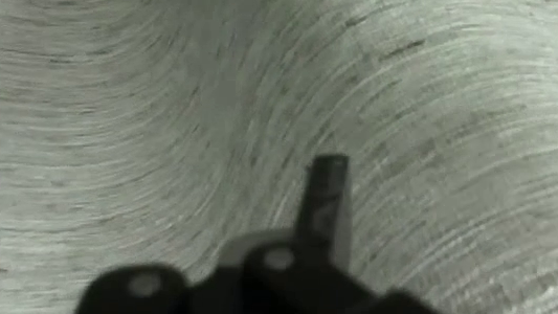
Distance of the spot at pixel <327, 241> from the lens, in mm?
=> 127 millimetres
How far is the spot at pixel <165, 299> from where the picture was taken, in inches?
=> 4.4 inches
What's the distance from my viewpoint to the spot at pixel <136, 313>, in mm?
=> 108 millimetres
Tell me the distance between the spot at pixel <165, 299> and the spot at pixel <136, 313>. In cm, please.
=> 0.5 centimetres
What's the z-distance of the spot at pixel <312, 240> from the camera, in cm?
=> 12.6 centimetres
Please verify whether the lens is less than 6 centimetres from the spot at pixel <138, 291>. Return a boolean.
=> false
